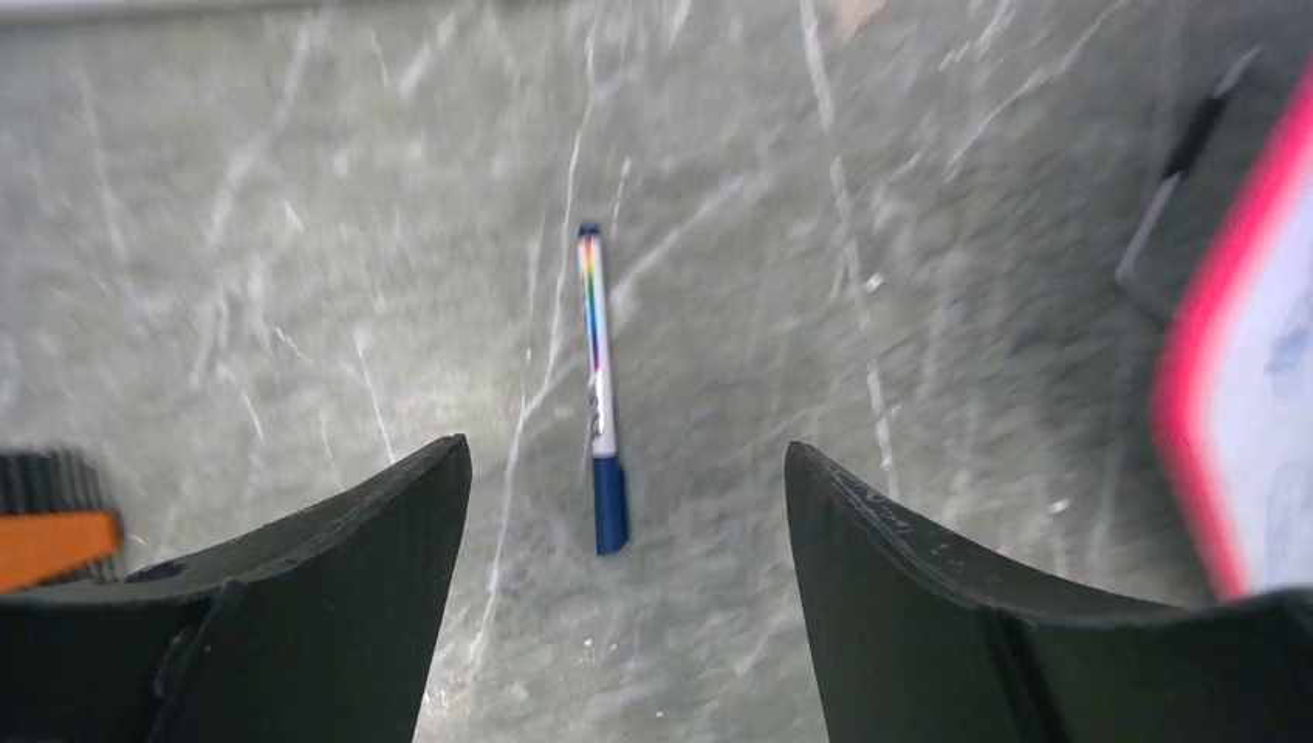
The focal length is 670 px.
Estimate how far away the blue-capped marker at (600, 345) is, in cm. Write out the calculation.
Actual span ≈ 14.5 cm
Edge pixels: (593, 223), (613, 553)
Apparent span = √((613 - 593)² + (553 - 223)²) = 331 px
Depth = focal length × actual span / apparent span = 670 × 14.5 / 331 = 29.4 cm
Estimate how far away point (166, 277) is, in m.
0.270
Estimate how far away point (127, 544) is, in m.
0.260
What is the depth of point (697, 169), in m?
0.308
